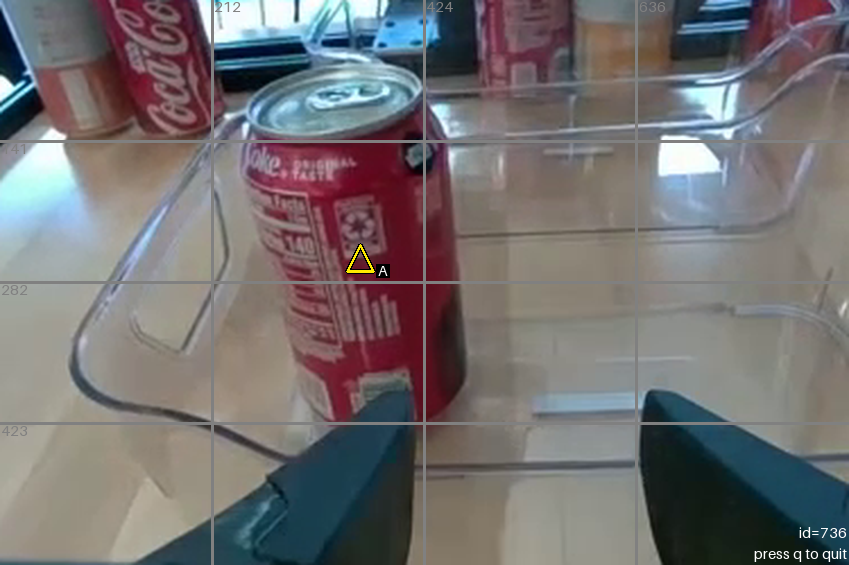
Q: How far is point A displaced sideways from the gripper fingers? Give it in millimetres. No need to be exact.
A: 34 millimeters left.
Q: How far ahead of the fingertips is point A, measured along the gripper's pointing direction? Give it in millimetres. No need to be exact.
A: 115 millimeters.
